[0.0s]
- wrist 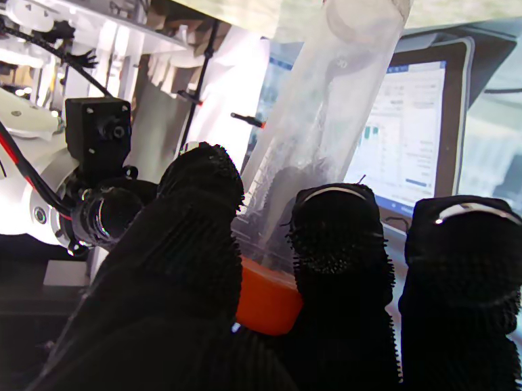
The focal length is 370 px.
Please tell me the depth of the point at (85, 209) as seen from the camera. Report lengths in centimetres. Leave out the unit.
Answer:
24.9
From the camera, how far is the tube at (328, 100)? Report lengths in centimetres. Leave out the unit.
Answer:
12.6
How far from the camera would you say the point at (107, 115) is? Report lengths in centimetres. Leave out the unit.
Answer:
25.8
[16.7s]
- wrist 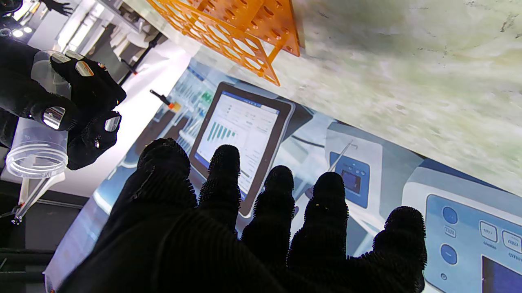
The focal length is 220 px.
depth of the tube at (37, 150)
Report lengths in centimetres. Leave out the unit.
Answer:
15.8
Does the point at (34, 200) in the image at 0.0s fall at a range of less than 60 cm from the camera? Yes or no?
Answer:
yes
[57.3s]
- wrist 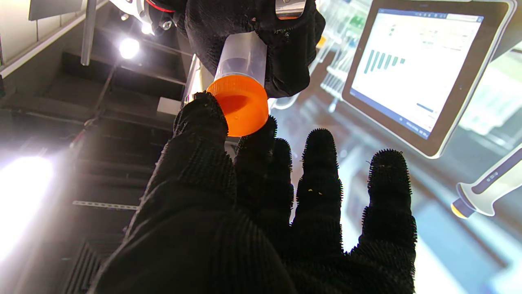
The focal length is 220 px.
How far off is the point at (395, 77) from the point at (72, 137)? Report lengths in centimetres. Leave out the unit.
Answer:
396.6
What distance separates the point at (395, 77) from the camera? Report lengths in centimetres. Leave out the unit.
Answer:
68.0
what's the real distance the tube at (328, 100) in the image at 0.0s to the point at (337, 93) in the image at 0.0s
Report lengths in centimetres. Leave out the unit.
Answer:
0.4
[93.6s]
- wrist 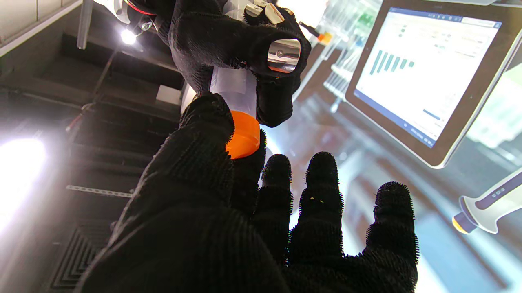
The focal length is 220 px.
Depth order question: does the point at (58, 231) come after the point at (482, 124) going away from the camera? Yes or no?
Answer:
yes
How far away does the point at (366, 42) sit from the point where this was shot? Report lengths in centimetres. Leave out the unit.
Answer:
78.8
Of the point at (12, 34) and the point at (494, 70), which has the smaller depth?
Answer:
point at (494, 70)
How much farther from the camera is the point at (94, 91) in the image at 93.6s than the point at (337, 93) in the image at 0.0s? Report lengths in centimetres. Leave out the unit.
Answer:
343.5
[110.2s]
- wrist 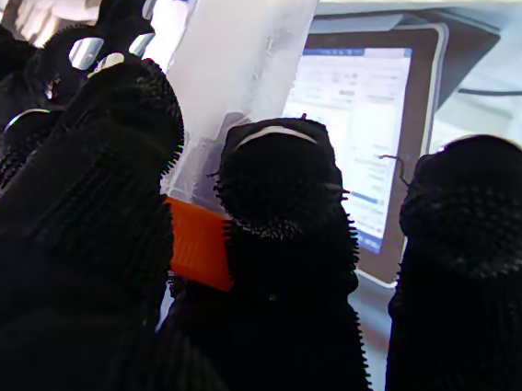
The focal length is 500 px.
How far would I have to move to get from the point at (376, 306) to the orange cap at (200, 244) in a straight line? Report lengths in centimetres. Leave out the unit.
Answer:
61.5
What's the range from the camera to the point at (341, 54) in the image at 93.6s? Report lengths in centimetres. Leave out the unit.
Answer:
86.6
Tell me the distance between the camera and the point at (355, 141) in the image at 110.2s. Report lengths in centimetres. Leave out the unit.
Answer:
81.5
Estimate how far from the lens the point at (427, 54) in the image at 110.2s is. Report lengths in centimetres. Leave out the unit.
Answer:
77.3
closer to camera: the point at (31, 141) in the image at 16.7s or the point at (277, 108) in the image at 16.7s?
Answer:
point at (31, 141) in the image at 16.7s
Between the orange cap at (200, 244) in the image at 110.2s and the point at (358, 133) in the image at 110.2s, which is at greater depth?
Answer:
point at (358, 133) in the image at 110.2s
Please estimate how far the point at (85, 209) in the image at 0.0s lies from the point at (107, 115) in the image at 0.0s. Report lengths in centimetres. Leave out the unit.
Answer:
6.5
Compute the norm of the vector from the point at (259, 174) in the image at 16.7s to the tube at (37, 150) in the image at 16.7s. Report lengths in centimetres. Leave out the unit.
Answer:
56.6
